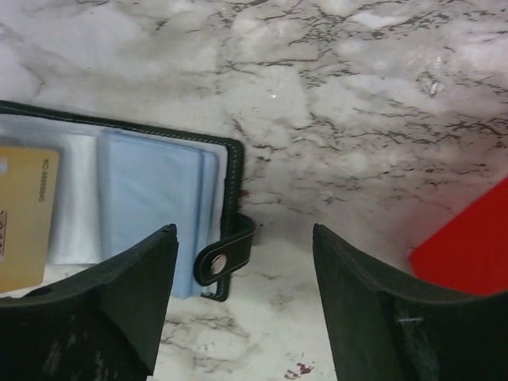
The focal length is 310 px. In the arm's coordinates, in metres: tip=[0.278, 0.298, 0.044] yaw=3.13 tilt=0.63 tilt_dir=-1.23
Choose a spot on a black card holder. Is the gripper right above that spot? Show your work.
Black card holder: pixel (232, 250)
Going straight down, the gripper lands at: (258, 213)
Offset right in the image ~ -0.006 m
Offset up in the image ~ -0.010 m
Image right, in the arm's axes = (cos(yaw), sin(yaw)) = (cos(3.13), sin(3.13)) = (-1.000, 0.012)
Image up, in the arm's axes = (-sin(yaw), cos(yaw)) = (-0.012, -1.000)
Move = offset right * image right + offset up * image up = -0.006 * (-1.000, 0.012) + (-0.010) * (-0.012, -1.000) = (0.006, 0.010) m
Goal = tip + move = (0.278, 0.298) + (0.006, 0.010) = (0.284, 0.308) m
Distance to move = sqrt(0.006**2 + 0.010**2) = 0.012 m
Lined up (within 0.02 m)? 0.012 < 0.02, so yes
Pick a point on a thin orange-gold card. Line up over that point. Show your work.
Thin orange-gold card: pixel (27, 168)
Going straight down, the gripper lands at: (258, 213)
Offset right in the image ~ -0.116 m
Offset up in the image ~ 0.029 m
Image right, in the arm's axes = (cos(yaw), sin(yaw)) = (cos(3.13), sin(3.13)) = (-1.000, 0.012)
Image up, in the arm's axes = (-sin(yaw), cos(yaw)) = (-0.012, -1.000)
Move = offset right * image right + offset up * image up = -0.116 * (-1.000, 0.012) + 0.029 * (-0.012, -1.000) = (0.116, -0.030) m
Goal = tip + move = (0.278, 0.298) + (0.116, -0.030) = (0.394, 0.268) m
Distance to move = sqrt(0.116**2 + (-0.030)**2) = 0.120 m
Lined up before moving (within 0.02 m)? 0.120 >= 0.02, so no
